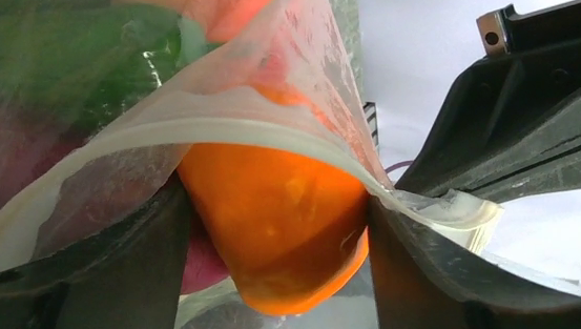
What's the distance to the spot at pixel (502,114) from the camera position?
Roughly 6.4 inches.
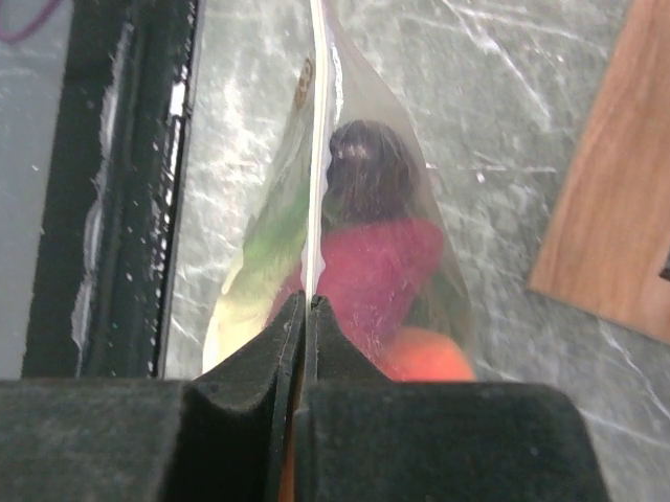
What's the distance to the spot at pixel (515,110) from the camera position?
Roughly 15.3 inches.
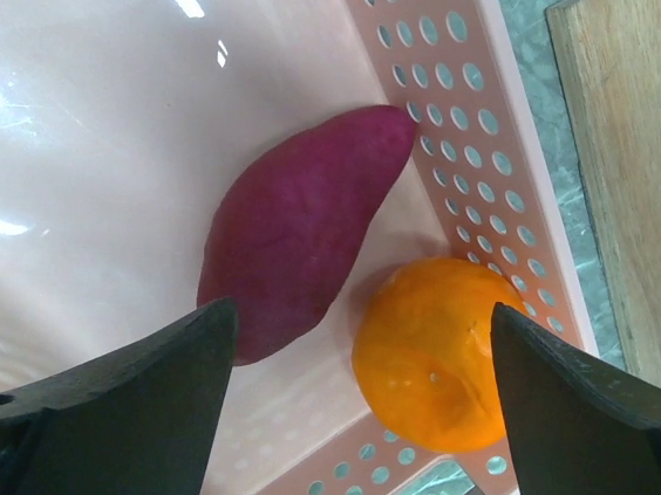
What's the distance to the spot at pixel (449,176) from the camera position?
Roughly 7.8 inches.
